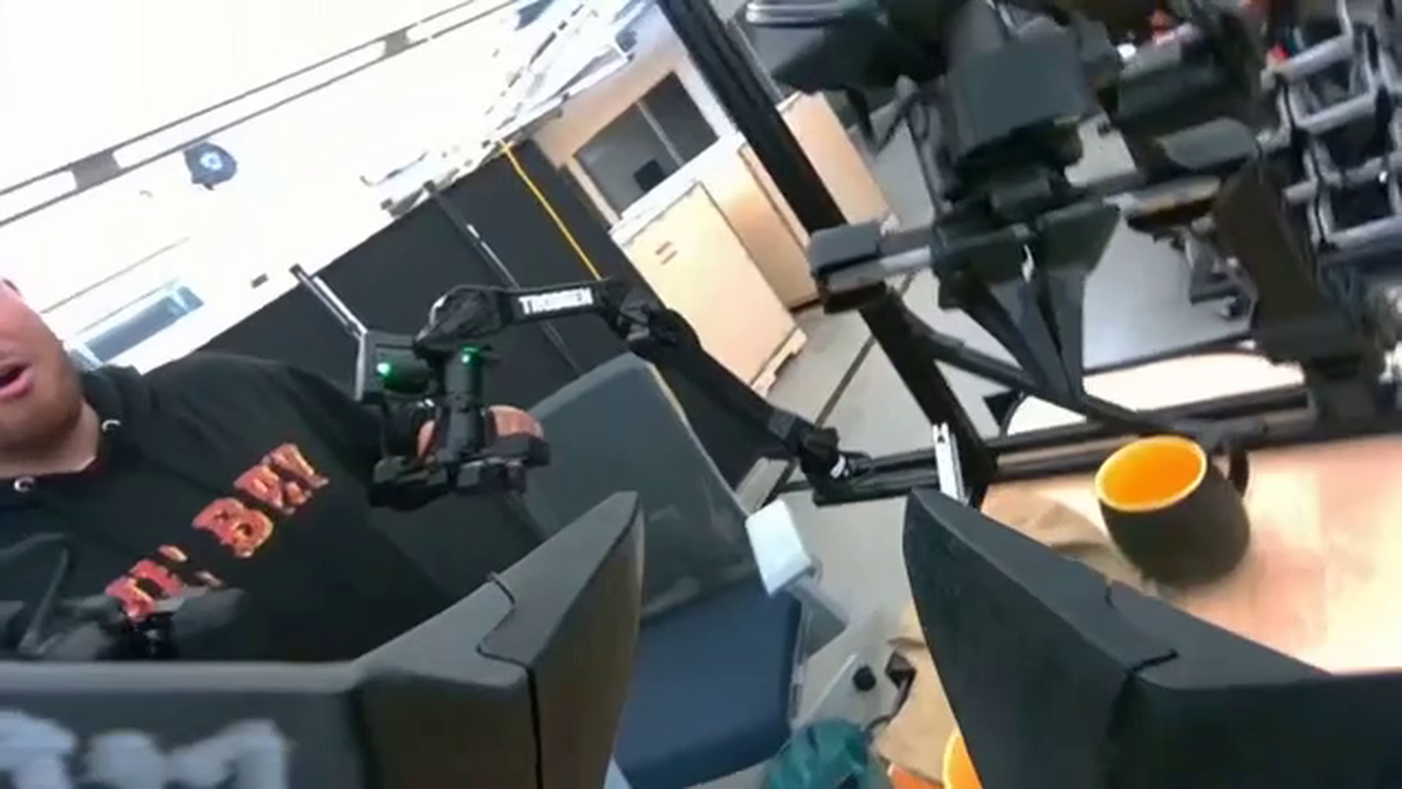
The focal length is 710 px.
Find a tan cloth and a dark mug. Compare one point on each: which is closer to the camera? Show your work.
Tan cloth: at (1043, 518), depth ≈ 75.7 cm
Dark mug: at (1170, 500), depth ≈ 56.9 cm
Depths: 56.9 < 75.7
Answer: dark mug
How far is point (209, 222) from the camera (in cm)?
240.5
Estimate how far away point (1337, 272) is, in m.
0.576
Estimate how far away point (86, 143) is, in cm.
218.2
